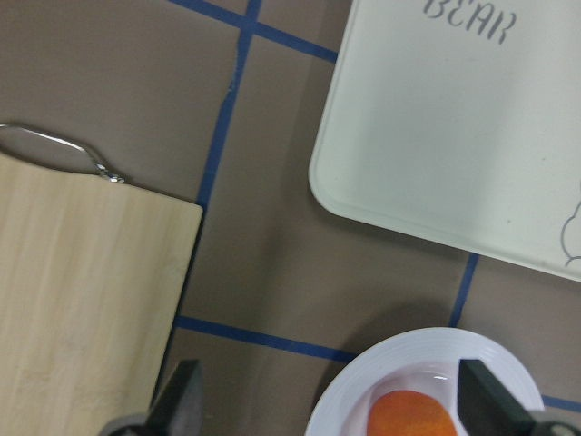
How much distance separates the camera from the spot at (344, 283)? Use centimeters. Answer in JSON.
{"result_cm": 38.6}
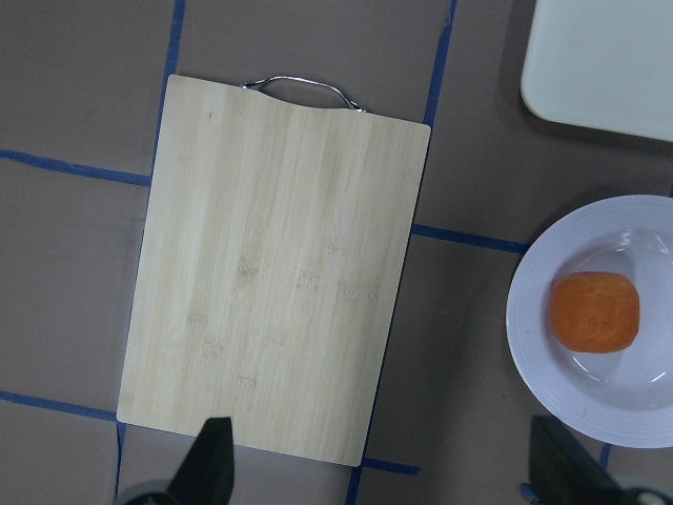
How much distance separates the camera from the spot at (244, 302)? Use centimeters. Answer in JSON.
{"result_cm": 46.6}
